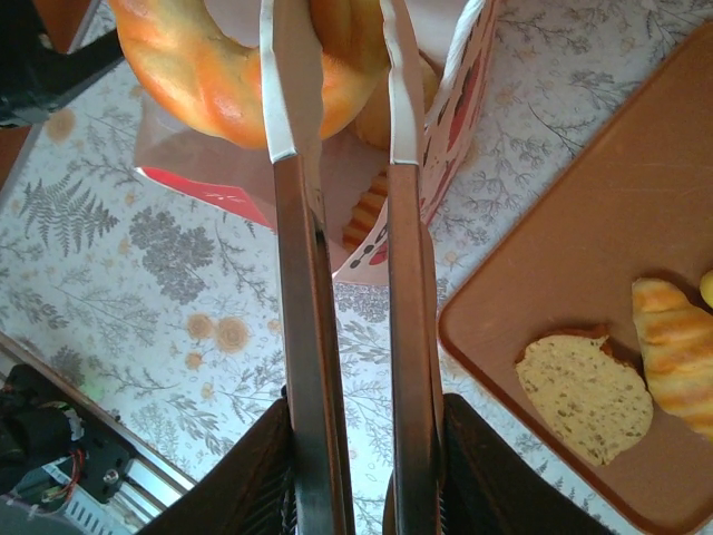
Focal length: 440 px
Could you check which is nearer to the camera, the spot at (484, 344) or the spot at (337, 65)? -> spot at (337, 65)
closest to cam between the spot at (477, 498) and the spot at (26, 214)? -> spot at (477, 498)
the spot at (251, 396) further than 40 inches from cam
(yes/no) -> No
Find the real distance, not the image one, between the spot at (477, 498) and the spot at (484, 344). (in inches) Just the number. -> 14.0
Tell me the distance from the viewpoint to the spot at (411, 73). (in inches) Just the number. -> 4.3
What's the distance from my viewpoint to the spot at (422, 148) in inches? Just the number. -> 4.1
Estimate, in the real 3D scene, the distance from the spot at (422, 148) to the spot at (26, 214). (in inches) Just the number. -> 25.2
